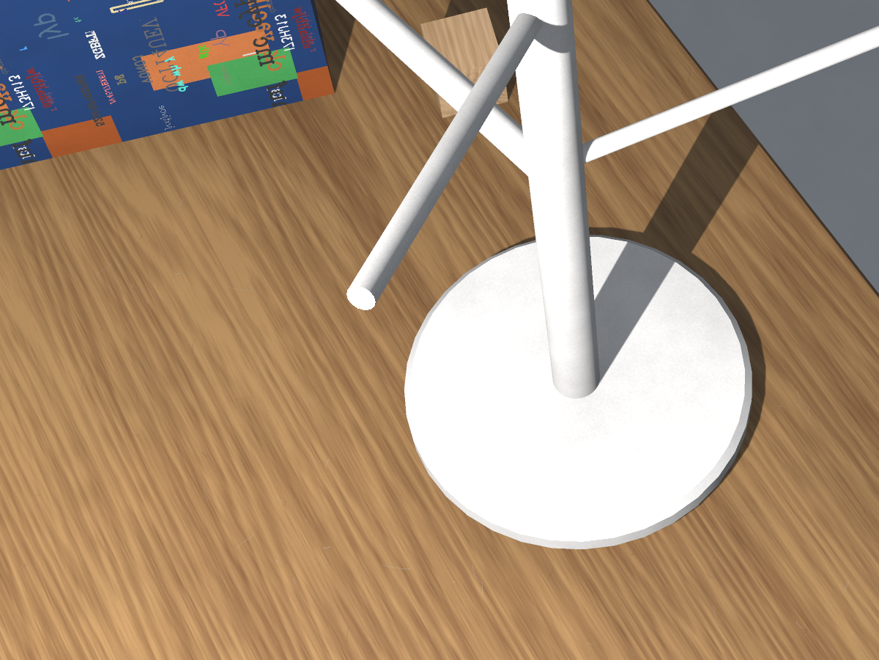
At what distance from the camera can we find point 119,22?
2.721 feet

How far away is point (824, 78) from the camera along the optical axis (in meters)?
1.920

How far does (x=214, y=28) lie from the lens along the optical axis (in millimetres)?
845

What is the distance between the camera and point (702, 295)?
2.655ft

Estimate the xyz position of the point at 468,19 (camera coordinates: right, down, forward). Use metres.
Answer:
(0.013, -0.143, 0.875)

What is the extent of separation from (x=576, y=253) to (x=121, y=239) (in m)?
0.266

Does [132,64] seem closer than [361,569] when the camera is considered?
No

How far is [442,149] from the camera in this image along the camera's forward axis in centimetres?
52.8

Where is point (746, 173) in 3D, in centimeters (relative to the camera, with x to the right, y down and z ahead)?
(13.9, -7.0, 85.4)

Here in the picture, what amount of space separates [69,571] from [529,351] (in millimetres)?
214

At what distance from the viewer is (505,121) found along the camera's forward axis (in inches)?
26.66

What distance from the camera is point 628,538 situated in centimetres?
76.7

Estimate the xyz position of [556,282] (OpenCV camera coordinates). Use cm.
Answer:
(4.4, -1.8, 71.2)

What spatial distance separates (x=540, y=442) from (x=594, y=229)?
0.379 feet

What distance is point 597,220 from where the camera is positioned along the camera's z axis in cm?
85.0

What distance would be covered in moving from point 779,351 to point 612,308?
0.241 ft

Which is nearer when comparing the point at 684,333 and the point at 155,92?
the point at 684,333

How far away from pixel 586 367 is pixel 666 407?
0.041m

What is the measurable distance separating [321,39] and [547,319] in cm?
22.3

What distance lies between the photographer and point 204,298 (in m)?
0.853
